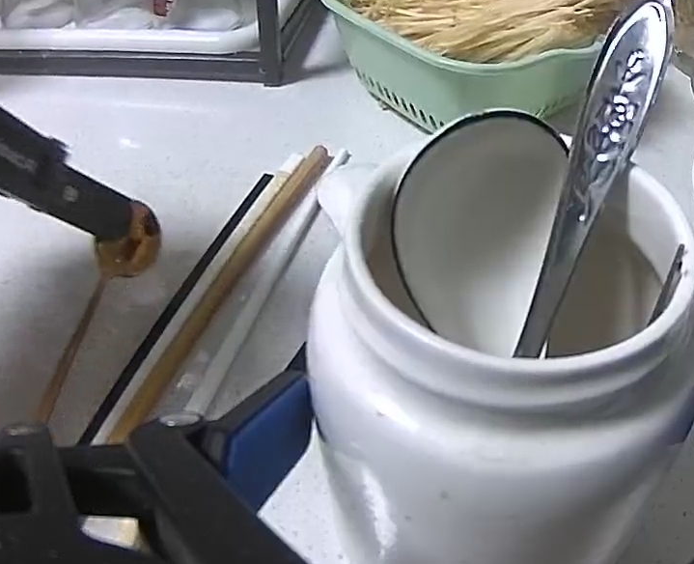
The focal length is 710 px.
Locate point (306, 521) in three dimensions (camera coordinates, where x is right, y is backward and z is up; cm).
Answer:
(-1.5, -22.3, -7.8)

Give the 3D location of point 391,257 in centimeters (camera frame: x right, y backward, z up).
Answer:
(0.8, -12.8, 0.4)

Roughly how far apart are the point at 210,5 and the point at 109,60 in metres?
0.075

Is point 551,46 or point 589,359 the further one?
point 551,46

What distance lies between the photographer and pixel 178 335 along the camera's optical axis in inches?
10.82

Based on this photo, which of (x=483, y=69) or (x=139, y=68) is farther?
(x=139, y=68)

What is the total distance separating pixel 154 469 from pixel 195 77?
14.62 inches

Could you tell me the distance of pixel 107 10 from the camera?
44.6 cm

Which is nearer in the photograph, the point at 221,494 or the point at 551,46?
the point at 221,494

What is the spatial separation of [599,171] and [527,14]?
216mm

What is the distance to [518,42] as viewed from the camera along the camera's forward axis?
314mm

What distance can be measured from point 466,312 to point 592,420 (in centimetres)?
4.4

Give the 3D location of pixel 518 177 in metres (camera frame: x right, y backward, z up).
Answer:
(0.033, -0.134, 0.020)

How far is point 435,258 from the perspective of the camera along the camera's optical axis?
13.6cm

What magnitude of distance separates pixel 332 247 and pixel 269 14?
15.3 centimetres

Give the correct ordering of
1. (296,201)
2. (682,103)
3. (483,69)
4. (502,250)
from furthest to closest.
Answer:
(682,103) > (296,201) > (483,69) > (502,250)

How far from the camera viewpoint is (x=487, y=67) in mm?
291

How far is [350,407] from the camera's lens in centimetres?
11.4

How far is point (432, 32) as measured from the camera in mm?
347

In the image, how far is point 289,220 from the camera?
0.325 metres

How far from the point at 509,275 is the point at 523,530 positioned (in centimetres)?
5.3

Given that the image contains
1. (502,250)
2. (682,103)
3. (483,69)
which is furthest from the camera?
(682,103)

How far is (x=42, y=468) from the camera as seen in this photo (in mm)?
81
